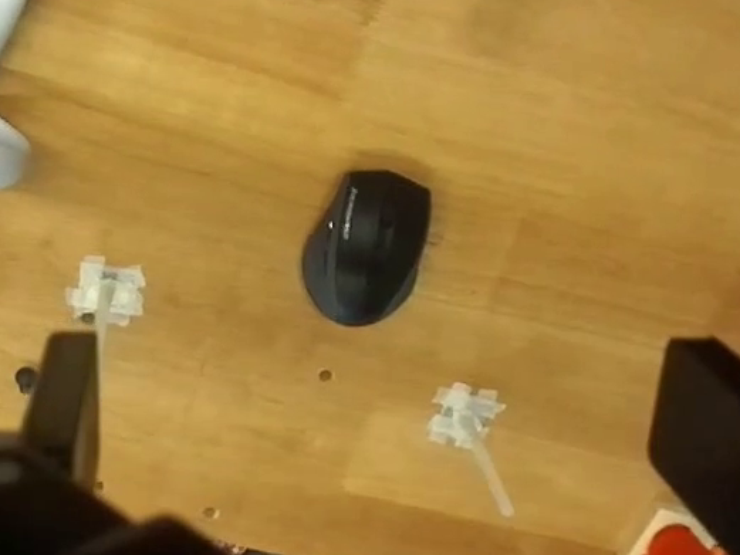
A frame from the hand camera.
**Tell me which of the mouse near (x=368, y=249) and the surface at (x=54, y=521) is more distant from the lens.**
the mouse near (x=368, y=249)

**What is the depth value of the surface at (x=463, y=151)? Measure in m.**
around 0.632m

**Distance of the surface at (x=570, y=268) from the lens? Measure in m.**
around 0.682m

